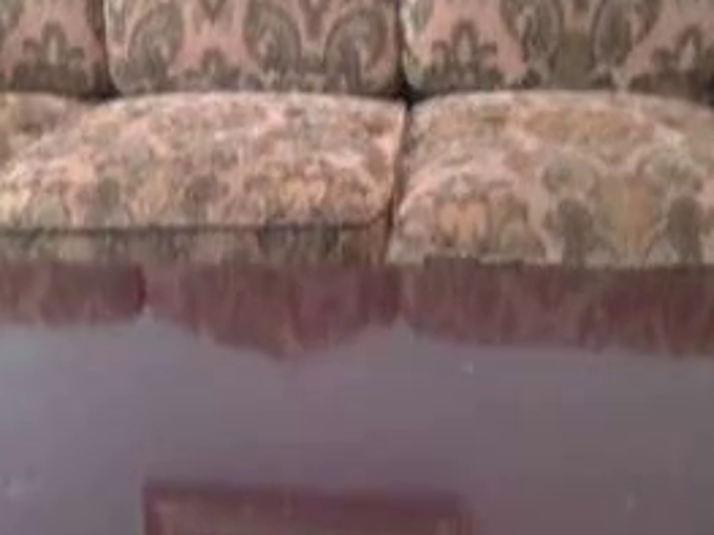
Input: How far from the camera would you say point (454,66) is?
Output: About 156.6 centimetres.
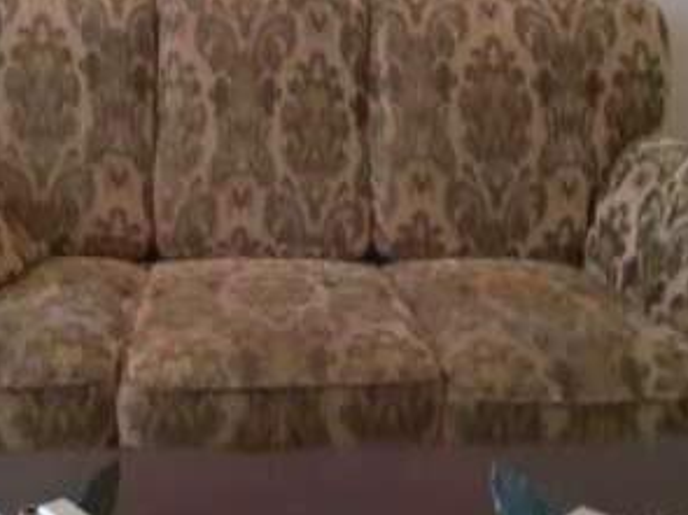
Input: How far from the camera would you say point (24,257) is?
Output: About 161.3 centimetres.
